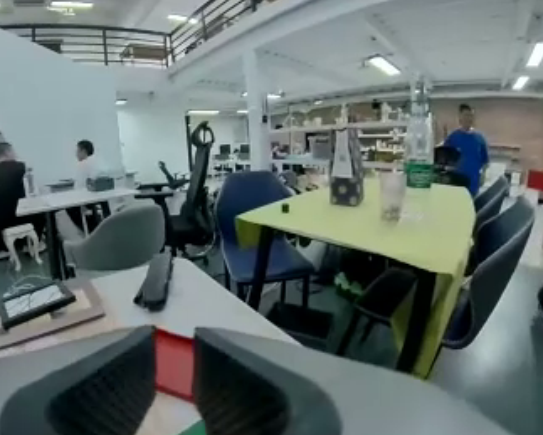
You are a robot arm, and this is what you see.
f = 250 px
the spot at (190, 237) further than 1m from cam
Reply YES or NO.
YES
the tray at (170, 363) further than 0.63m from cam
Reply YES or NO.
NO
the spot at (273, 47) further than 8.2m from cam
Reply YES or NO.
NO
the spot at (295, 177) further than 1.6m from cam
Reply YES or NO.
YES
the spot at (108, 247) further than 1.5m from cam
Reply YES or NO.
NO
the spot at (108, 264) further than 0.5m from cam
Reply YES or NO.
YES
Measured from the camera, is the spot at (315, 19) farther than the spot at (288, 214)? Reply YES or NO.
YES
